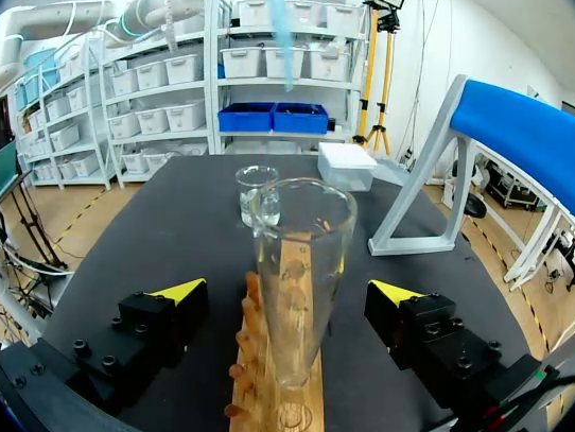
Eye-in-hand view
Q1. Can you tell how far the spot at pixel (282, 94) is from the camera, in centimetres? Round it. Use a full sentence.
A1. The camera is separated from the spot at pixel (282, 94) by 196 cm.

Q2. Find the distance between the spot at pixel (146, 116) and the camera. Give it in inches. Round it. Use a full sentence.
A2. In this image, the depth of the spot at pixel (146, 116) is roughly 61 in.

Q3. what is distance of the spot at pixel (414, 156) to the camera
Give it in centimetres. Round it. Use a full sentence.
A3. In this image, the depth of the spot at pixel (414, 156) is roughly 230 cm.

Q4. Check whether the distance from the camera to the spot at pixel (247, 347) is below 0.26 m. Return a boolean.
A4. true

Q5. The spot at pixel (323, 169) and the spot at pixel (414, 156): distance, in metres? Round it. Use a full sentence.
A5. Measured in 3D, the distance from the spot at pixel (323, 169) to the spot at pixel (414, 156) is 2.37 m.

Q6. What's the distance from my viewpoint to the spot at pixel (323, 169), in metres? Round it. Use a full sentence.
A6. The spot at pixel (323, 169) lies at roughly 0.50 m from the camera.

